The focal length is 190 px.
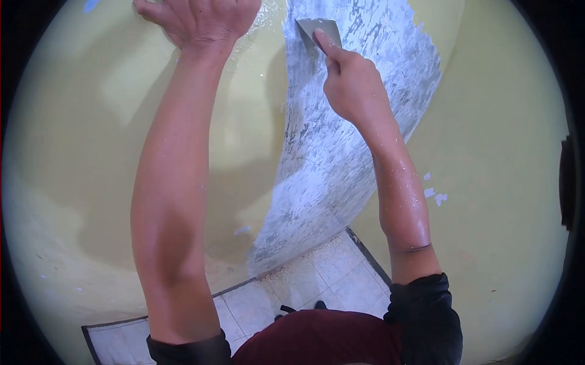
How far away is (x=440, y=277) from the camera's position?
0.619 feet

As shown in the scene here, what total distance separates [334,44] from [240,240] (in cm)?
63.0

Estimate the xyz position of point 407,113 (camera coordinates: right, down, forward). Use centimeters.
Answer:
(48.6, -28.3, 61.2)

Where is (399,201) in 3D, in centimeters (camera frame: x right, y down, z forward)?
(15.3, 2.5, 22.4)

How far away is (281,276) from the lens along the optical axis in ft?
4.371

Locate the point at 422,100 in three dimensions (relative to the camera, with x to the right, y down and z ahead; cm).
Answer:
(57.6, -35.6, 59.3)

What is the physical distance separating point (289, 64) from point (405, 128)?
686 millimetres

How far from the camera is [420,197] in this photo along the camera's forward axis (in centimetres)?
22.4

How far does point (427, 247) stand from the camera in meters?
0.234

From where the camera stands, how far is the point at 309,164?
1.649 feet

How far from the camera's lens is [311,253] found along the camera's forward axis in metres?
1.504

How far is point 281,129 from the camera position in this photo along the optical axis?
1.156 ft

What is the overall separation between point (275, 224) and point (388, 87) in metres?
0.607

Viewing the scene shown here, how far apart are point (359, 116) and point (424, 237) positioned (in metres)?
0.221

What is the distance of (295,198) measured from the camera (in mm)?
621

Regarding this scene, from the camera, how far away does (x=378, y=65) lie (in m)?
0.338

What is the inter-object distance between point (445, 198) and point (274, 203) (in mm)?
907
